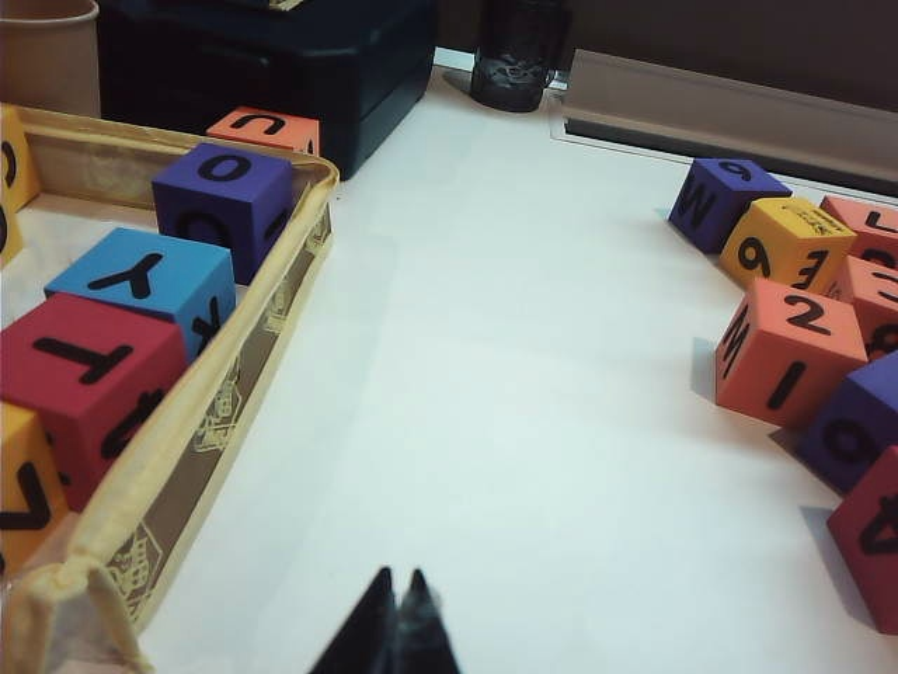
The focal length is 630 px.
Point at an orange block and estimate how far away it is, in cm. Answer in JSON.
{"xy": [790, 344], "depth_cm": 29.4}
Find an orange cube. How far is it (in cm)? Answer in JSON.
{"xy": [874, 221], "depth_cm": 42.0}
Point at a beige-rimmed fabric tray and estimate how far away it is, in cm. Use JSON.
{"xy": [129, 541], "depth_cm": 18.3}
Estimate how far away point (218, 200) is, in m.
0.31
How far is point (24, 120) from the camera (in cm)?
35.3
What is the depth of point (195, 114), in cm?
41.3
